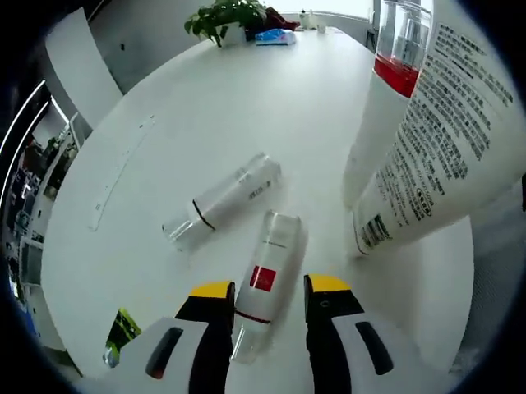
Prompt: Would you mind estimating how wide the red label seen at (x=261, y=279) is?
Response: Around 1.4 centimetres

